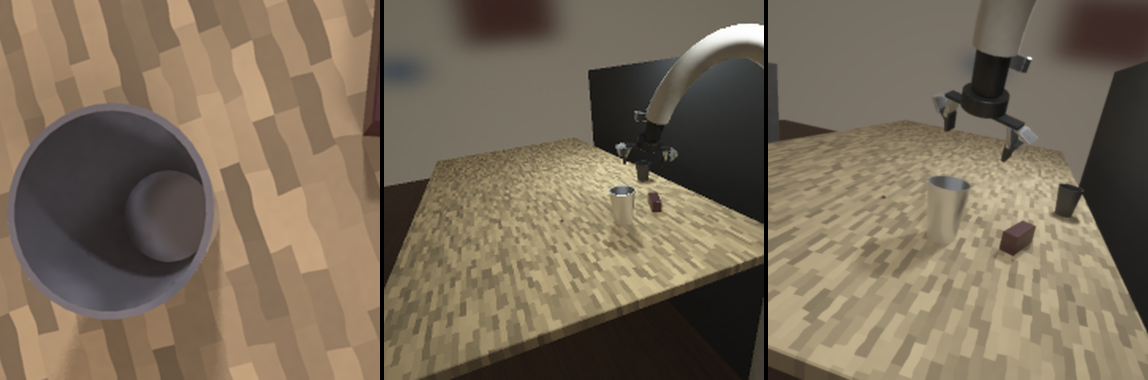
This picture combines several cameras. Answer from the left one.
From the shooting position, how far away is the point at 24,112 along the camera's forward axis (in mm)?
351

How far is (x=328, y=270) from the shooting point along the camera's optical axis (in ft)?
1.025

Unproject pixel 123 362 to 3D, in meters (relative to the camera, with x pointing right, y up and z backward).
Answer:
(-0.039, -0.101, -0.330)

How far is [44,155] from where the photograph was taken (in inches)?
9.20

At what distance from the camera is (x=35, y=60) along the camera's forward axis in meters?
0.352

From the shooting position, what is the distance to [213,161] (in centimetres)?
32.8

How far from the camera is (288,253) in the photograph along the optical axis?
0.317 meters

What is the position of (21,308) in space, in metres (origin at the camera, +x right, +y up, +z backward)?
(-0.103, -0.073, -0.343)

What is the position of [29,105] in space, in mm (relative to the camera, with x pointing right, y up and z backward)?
(-101, 53, -351)

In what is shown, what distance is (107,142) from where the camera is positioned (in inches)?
10.23

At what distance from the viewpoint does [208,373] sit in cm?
32.0

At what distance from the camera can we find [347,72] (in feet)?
1.042

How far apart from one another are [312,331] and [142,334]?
3.81 inches
